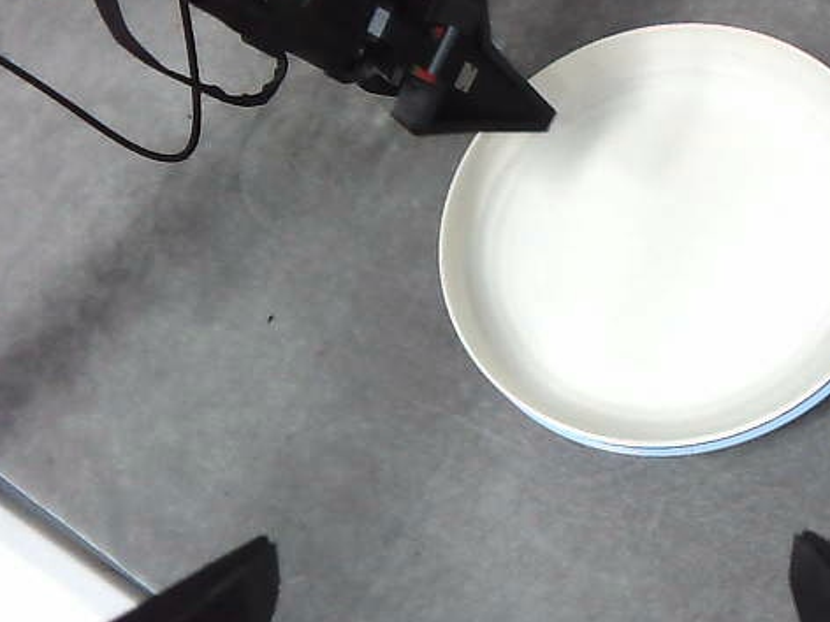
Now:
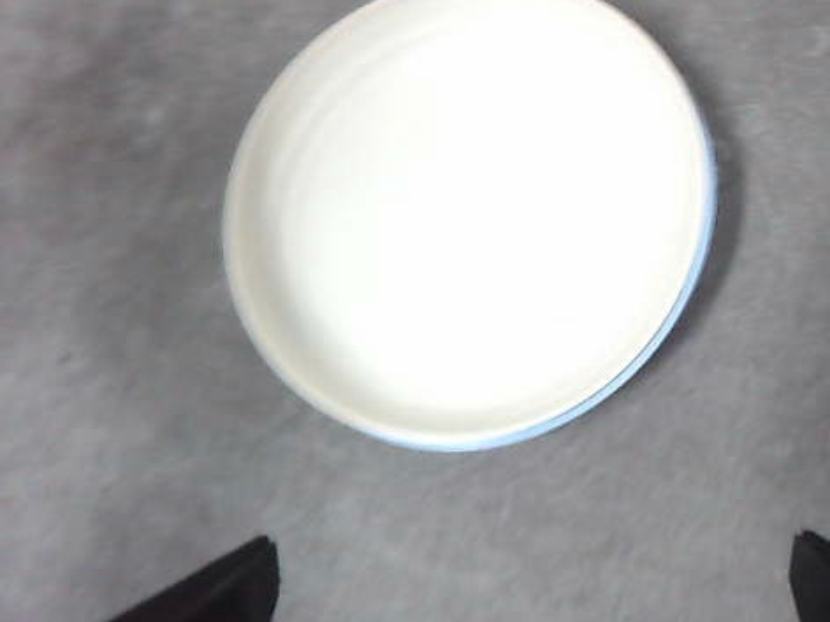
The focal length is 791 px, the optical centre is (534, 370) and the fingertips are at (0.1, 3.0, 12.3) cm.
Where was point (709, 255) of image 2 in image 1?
out of view
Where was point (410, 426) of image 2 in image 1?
[576, 423]
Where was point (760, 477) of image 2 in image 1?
out of view
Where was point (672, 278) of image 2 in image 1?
out of view
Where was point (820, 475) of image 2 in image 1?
out of view
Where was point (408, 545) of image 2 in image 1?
[555, 535]
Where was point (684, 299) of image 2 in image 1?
out of view
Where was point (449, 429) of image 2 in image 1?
[607, 432]
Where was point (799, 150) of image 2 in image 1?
out of view
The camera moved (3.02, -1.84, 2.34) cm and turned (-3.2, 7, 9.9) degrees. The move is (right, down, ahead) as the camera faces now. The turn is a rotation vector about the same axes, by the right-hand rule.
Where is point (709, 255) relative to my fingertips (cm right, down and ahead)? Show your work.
In image 1: out of view, so can't triangulate
Depth by eye ≈ 32.9 cm
Right of the camera = (x − centre x) × depth ÷ focal length = (709 − 534) × 32.9 ÷ 791 = 7.3 cm
Down from the camera = (y − centre y) × depth ÷ focal length = (255 − 370) × 32.9 ÷ 791 = -4.8 cm
From the fingertips = (right, down, depth) − fingertips = (7.3, -4.8, 32.9) − (0.1, 3.0, 12.3) = (7.2, -7.8, 20.6) cm
Between the fingers? no
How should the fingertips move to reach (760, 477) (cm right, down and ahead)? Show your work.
In image 1: out of view, so can't triangulate
Depth by eye ≈ 30.3 cm
Right of the camera = (x − centre x) × depth ÷ focal length = (760 − 534) × 30.3 ÷ 791 = 8.7 cm
Down from the camera = (y − centre y) × depth ÷ focal length = (477 − 370) × 30.3 ÷ 791 = 4.1 cm
From the fingertips = (right, down, depth) − fingertips = (8.7, 4.1, 30.3) − (0.1, 3.0, 12.3) = (8.6, 1.1, 18.0) cm
Between the fingers? no
